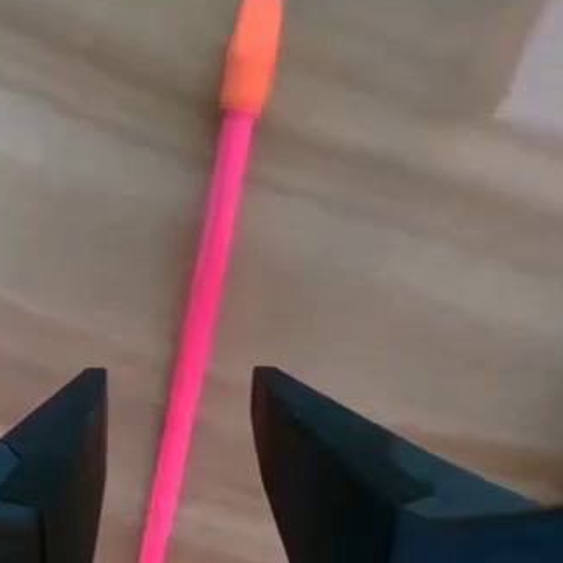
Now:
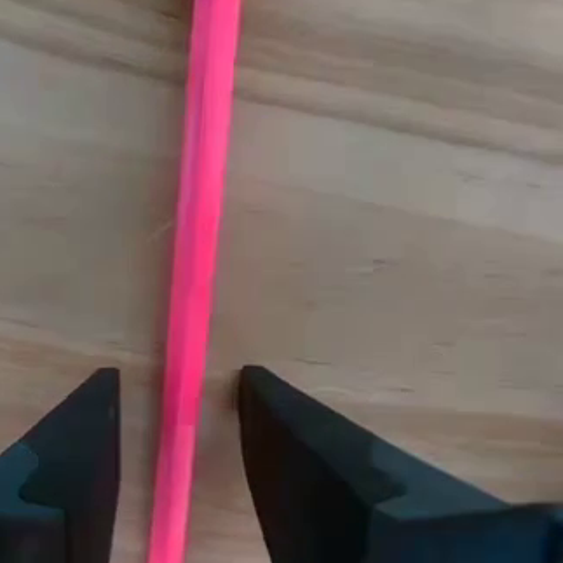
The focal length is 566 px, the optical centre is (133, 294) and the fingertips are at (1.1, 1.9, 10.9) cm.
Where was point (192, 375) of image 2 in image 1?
[198, 370]
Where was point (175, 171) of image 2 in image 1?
[198, 227]
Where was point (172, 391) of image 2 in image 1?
[179, 383]
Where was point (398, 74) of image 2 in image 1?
[364, 176]
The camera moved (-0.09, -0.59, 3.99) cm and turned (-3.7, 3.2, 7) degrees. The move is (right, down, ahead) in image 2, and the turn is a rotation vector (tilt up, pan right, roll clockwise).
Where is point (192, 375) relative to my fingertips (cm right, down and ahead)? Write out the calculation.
In image 1: (198, 370)
Lens distortion: small
Without the rotation = (198, 370) rotated by (3.7, -3.2, -7) degrees = (172, 326)
Parallax in y = 326 - 375 = -49 px
Pixels from centre = 326 - 294 = 32 px
Depth = (focal length * move down - pixels from centre * move ahead) / parallax = (566 * (-0.59) - 32 * 3.99) / (-49) = (-333.94 - 127.68) / (-49) = -461.62 / (-49) = 9.4 cm
Right of the camera = (x - centre x) * depth / focal length = (192 - 133) * 9.4 / 566 = 1.0 cm
Down from the camera = (y - centre y) * depth / focal length = (375 - 294) * 9.4 / 566 = 1.3 cm
From the fingertips = (right, down, depth) - fingertips = (1.0, 1.3, 9.4) - (1.1, 1.9, 10.9) = (-0.1, -0.6, -1.5) cm
Is that point where the fingertips would close? yes
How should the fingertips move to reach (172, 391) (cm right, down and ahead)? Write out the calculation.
In image 1: (179, 383)
Lens distortion: small
Without the rotation = (179, 383) rotated by (3.7, -3.2, -7) degrees = (155, 341)
Parallax in y = 341 - 391 = -50 px
Pixels from centre = 341 - 294 = 47 px
Depth = (focal length * move down - pixels from centre * move ahead) / parallax = (566 * (-0.59) - 47 * 3.99) / (-50) = (-333.94 - 187.53) / (-50) = -521.47 / (-50) = 10.4 cm
Right of the camera = (x - centre x) * depth / focal length = (172 - 133) * 10.4 / 566 = 0.7 cm
Down from the camera = (y - centre y) * depth / focal length = (391 - 294) * 10.4 / 566 = 1.8 cm
From the fingertips = (right, down, depth) - fingertips = (0.7, 1.8, 10.4) - (1.1, 1.9, 10.9) = (-0.4, -0.1, -0.5) cm
Is that point where the fingertips would close? yes
